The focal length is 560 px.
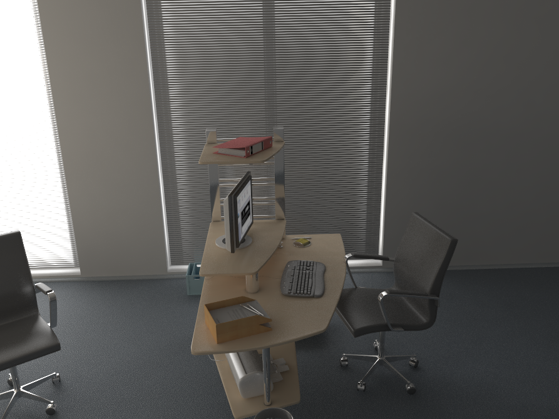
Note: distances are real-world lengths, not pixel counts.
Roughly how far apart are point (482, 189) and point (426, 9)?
5.42 ft

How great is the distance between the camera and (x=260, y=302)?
327cm

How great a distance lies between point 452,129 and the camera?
4.76 meters

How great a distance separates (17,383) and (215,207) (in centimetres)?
171

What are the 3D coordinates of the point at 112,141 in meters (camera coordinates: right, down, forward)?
(-1.42, -0.58, 4.69)

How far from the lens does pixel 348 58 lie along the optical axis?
4.58 meters

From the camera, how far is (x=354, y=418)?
339cm

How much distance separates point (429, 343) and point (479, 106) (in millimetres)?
2029

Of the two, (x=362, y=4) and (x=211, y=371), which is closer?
(x=211, y=371)

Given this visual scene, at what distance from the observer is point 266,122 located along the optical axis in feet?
15.6

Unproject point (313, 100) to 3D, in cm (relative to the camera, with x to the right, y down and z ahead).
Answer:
(29, -92, 470)

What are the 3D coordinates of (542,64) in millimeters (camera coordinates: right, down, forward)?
(2167, -1200, 4589)

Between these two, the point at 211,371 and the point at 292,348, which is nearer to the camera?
the point at 292,348

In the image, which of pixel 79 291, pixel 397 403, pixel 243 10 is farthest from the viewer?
pixel 79 291

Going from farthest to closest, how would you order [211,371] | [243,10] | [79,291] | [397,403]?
[79,291], [243,10], [211,371], [397,403]

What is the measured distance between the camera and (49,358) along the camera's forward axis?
401 cm

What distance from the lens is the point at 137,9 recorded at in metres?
4.33

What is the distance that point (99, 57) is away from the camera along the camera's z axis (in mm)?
4452

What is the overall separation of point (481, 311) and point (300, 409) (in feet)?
6.16

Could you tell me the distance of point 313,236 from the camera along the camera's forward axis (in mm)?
4171

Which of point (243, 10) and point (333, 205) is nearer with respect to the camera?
point (243, 10)

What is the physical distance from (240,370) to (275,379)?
0.24 metres

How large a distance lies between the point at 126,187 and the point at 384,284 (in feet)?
8.01
